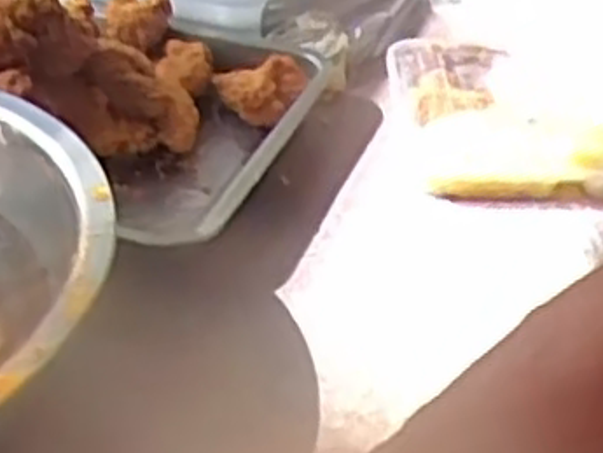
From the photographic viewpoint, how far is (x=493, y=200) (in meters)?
0.817

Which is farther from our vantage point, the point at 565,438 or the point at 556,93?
the point at 556,93

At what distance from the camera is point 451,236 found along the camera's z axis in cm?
80.1

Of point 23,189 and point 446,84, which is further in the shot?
point 446,84

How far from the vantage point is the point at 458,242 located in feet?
2.621

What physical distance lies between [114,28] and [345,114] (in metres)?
0.203

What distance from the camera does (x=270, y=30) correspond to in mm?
1020

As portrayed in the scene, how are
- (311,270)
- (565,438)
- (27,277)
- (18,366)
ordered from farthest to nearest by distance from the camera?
(311,270) → (27,277) → (18,366) → (565,438)

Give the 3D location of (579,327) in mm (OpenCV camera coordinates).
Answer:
(92, 34, 373)

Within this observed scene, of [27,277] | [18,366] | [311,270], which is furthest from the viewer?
[311,270]

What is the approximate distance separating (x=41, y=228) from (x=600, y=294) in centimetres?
39.4

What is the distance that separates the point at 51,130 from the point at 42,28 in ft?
0.446

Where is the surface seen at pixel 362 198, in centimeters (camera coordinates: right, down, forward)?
(4.5, -2.0, 82.1)

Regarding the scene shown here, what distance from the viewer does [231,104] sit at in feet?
2.965

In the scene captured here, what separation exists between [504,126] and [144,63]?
0.275 m

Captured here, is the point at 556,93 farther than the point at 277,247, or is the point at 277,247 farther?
the point at 556,93

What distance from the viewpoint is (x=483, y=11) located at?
1031 mm

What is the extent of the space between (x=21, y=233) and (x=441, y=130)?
1.081 feet

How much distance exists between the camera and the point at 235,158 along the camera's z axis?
34.14 inches

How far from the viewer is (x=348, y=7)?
104.9 cm

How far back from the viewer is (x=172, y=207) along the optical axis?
0.802m

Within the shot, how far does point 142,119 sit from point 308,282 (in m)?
0.196

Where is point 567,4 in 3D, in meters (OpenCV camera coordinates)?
(0.245, -0.205, 1.046)
